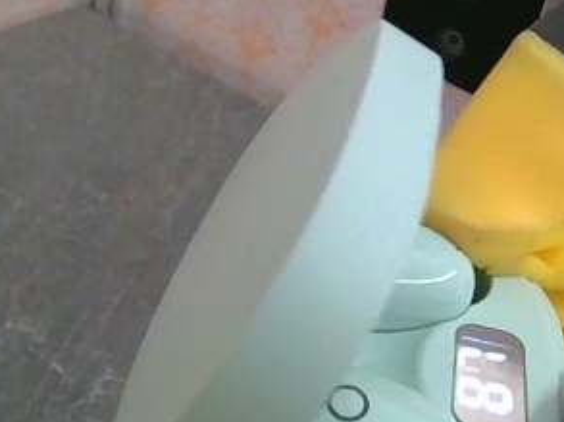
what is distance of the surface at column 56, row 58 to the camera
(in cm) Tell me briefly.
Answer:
Approximately 76.3 cm.
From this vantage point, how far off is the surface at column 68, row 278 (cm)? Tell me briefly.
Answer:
55.1 cm or so.
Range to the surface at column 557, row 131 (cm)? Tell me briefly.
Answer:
About 10.0 cm from the camera.
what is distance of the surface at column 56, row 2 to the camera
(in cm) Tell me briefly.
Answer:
Looks like 84.3 cm.
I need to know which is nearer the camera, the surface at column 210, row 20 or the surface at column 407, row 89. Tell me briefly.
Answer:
The surface at column 407, row 89.
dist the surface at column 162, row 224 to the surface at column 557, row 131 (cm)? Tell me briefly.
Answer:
Just about 52.9 cm.
